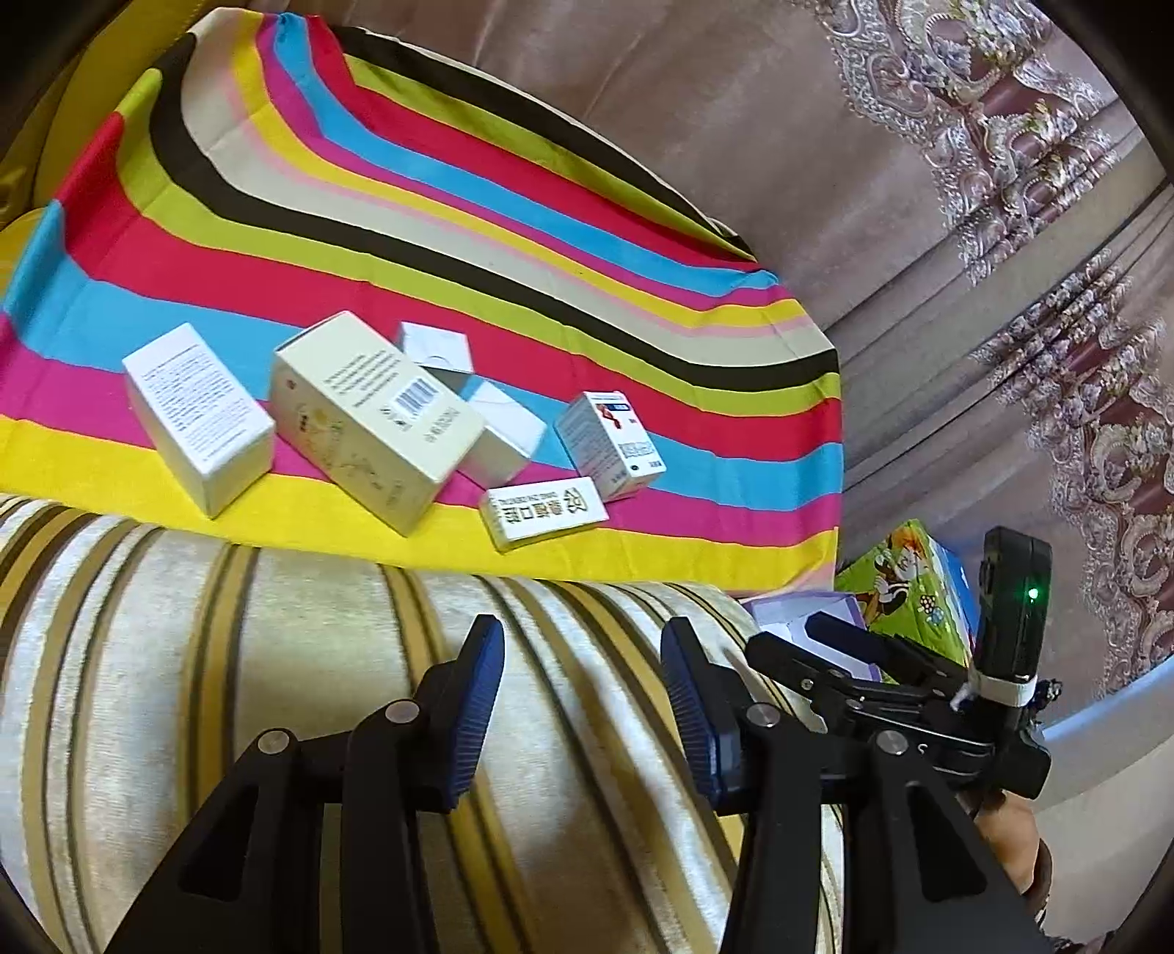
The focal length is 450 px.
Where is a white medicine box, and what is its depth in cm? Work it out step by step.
Location: (605, 439)
Endpoints: (573, 462), (641, 424)
Span in the image = √((641 - 573)² + (462 - 424)²) = 78 px
Real span ≈ 5.4 cm
Depth = focal length × real span / span in the image = 450 × 5.4 / 78 = 31.2 cm
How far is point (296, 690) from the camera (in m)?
0.098
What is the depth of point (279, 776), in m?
0.051
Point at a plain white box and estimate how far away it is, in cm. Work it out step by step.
Location: (511, 435)
Endpoints: (465, 475), (518, 402)
Span in the image = √((518 - 465)² + (475 - 402)²) = 90 px
Real span ≈ 5.0 cm
Depth = focal length × real span / span in the image = 450 × 5.0 / 90 = 25.0 cm
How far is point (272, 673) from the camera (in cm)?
9.7
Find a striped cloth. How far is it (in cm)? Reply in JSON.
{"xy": [291, 170], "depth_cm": 27.2}
